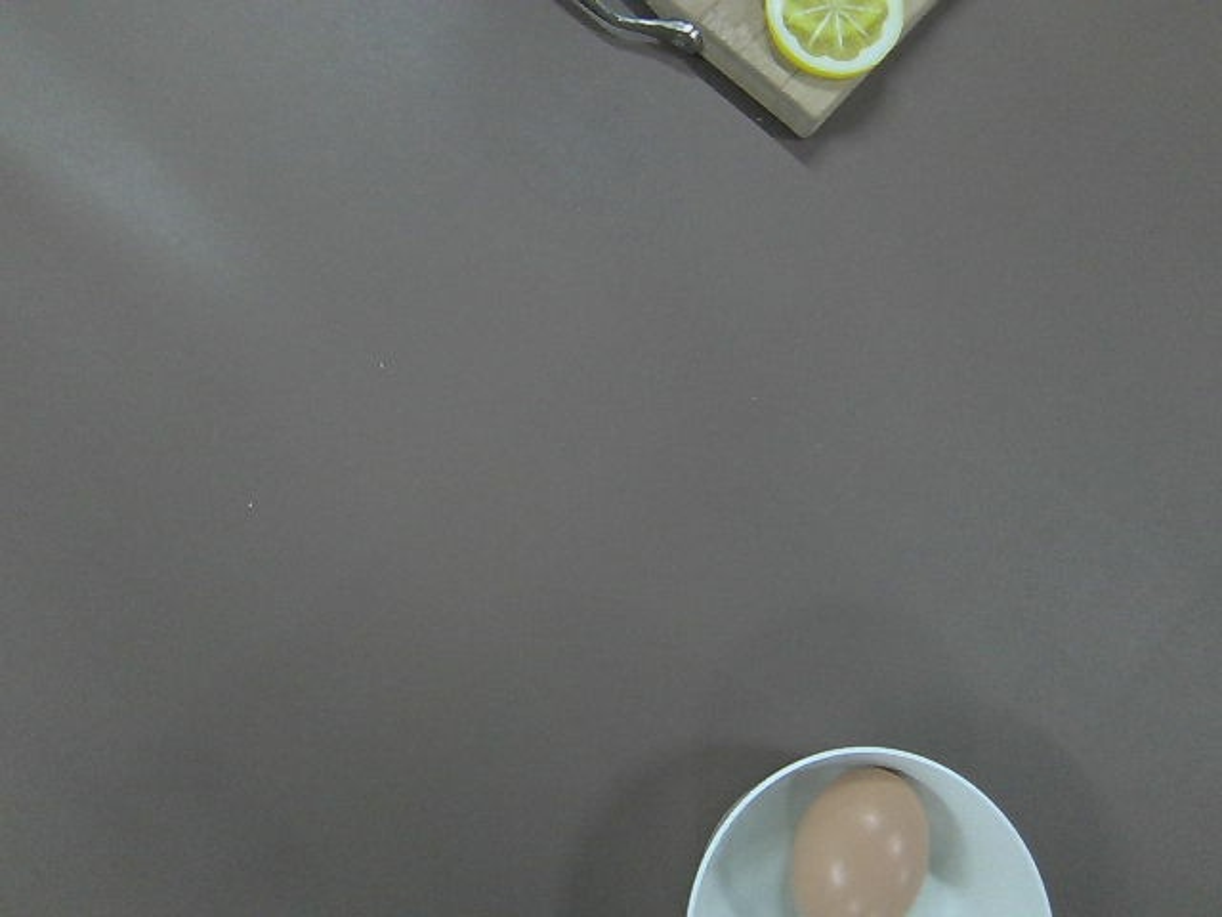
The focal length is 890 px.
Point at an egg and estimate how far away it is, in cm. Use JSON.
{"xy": [863, 835], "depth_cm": 29.2}
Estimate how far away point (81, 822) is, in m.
0.306
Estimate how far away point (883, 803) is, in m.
0.296
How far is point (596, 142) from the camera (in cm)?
37.2
